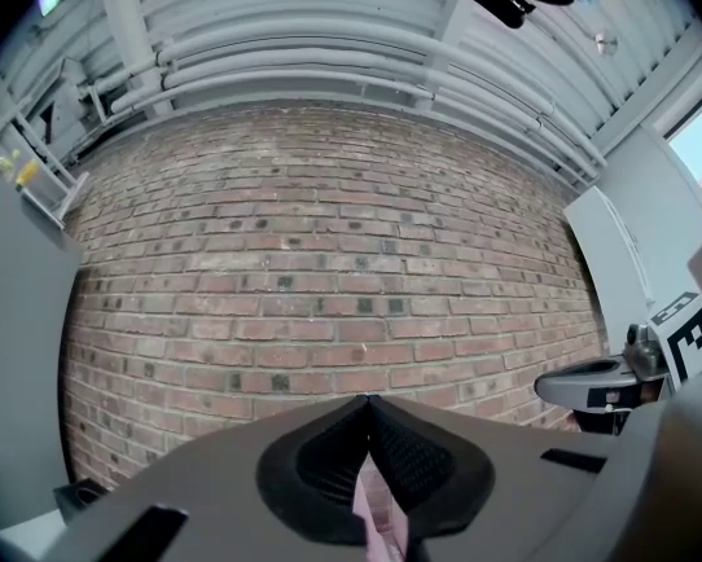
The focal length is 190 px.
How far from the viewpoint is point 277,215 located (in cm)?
55.4

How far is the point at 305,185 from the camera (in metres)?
0.61

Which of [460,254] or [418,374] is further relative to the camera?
[460,254]

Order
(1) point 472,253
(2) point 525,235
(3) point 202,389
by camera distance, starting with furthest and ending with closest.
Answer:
(2) point 525,235 > (1) point 472,253 > (3) point 202,389

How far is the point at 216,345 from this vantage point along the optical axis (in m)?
0.40

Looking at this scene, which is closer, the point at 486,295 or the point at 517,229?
the point at 486,295

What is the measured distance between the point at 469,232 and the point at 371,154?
0.49 metres

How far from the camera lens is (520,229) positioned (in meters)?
0.69

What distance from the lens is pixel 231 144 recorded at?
2.248ft

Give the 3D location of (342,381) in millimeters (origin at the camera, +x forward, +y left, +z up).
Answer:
(400, 21, -222)

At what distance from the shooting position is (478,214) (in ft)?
2.21

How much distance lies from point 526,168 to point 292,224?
1.61 meters

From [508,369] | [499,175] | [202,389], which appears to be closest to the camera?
[202,389]

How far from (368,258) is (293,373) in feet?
1.13

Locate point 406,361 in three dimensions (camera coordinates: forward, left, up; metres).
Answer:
(0.429, -0.130, -0.193)

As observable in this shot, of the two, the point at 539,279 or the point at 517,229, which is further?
the point at 517,229

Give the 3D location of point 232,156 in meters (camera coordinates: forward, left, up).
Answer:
(0.652, 0.469, 0.498)

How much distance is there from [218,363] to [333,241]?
0.42 meters

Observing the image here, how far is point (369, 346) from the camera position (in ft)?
1.43

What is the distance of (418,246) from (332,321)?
33.8cm

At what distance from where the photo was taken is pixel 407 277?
519 mm

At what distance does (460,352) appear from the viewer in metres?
0.45

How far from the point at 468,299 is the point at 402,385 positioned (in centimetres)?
31.6
